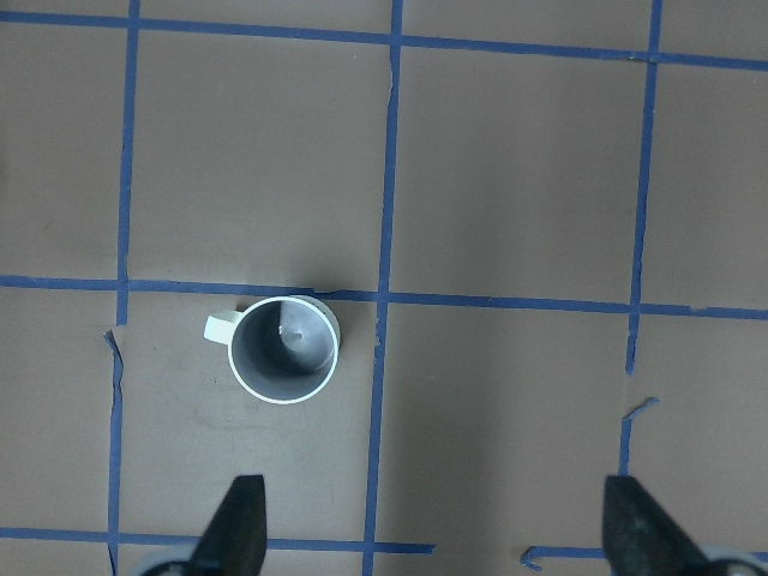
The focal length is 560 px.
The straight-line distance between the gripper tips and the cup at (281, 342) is 0.378 metres.
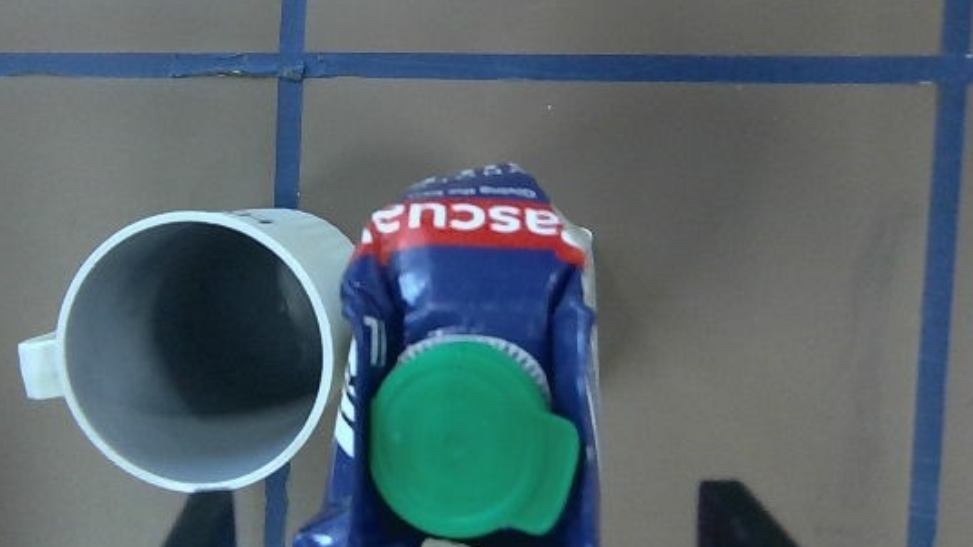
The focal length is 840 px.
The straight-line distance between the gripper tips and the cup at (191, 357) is 0.187 metres.
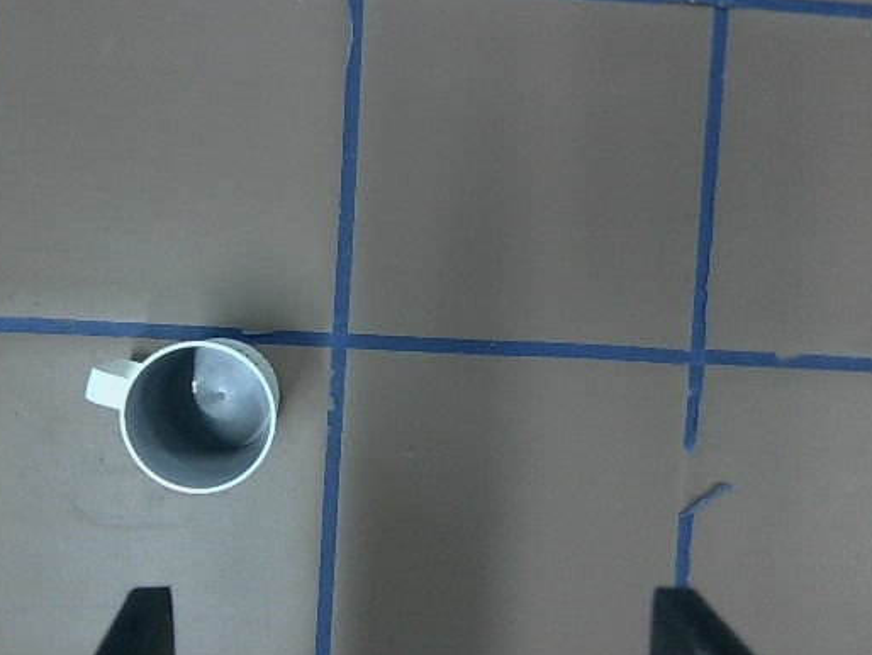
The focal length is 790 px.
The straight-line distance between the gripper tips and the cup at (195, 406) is 0.376 metres.
